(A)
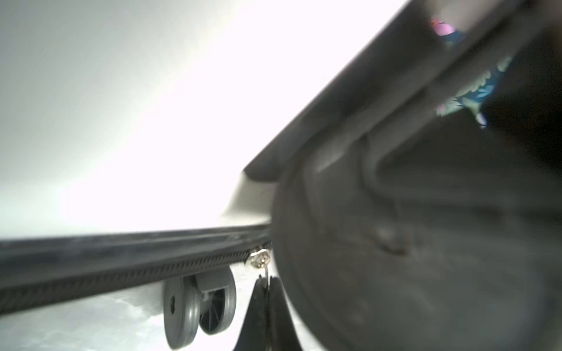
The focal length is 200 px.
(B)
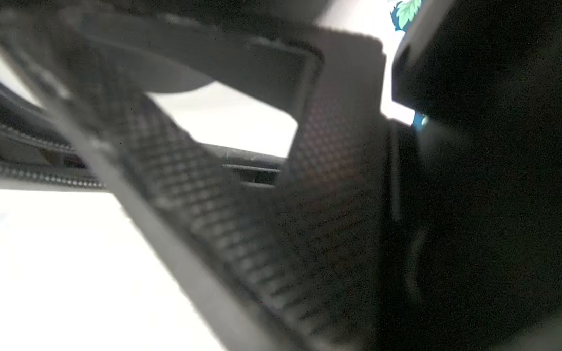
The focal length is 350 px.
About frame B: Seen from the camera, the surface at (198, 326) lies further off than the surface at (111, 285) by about 63mm.
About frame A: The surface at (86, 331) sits 147mm from the camera.
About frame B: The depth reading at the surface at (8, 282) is 193mm.
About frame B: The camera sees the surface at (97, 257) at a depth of 239mm.
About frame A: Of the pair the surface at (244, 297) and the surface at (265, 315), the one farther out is the surface at (244, 297).
